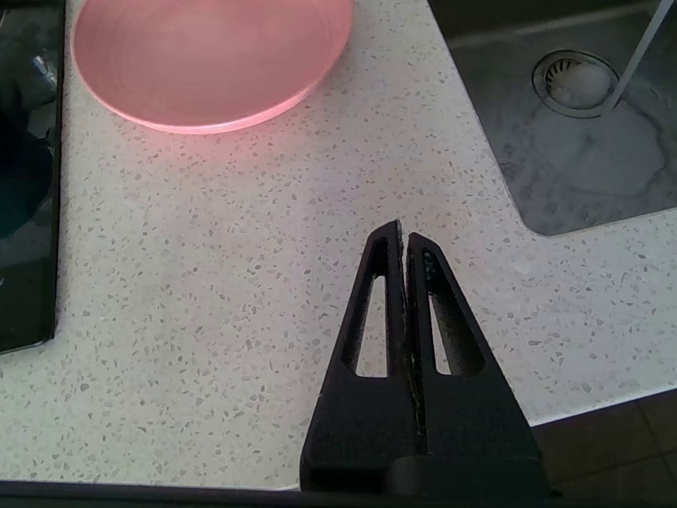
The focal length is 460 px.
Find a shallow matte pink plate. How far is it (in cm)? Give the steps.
Position in the image: (199, 65)
Endpoints: (77, 67), (331, 67)
Size in the image = 331 − 77 = 254 px
Actual size ≈ 17.4 cm
Distance = focal length × actual size ÷ size in the image = 460 × 17.4 ÷ 254 = 31.5 cm
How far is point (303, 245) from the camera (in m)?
0.281
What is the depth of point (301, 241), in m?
0.283
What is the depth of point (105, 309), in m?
0.271
